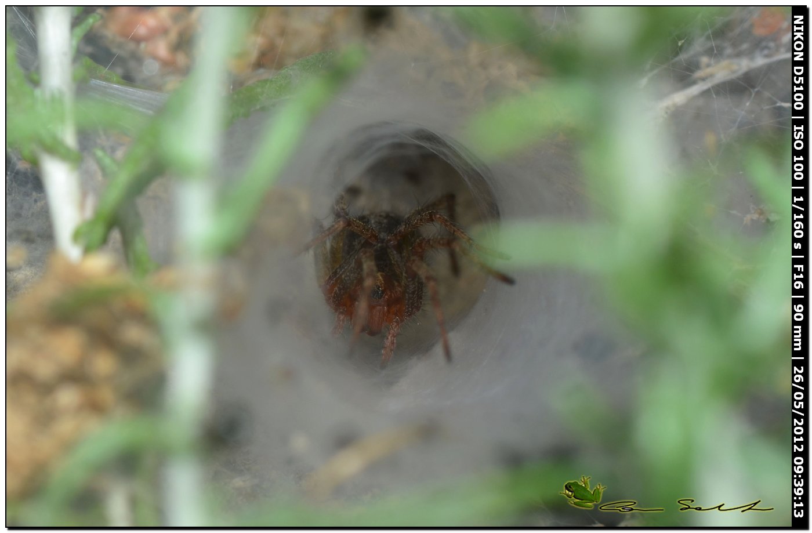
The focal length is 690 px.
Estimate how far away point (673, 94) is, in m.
0.039
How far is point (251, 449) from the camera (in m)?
0.038
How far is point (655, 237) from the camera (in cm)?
2.4
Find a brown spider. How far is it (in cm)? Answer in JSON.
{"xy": [388, 268], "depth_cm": 5.6}
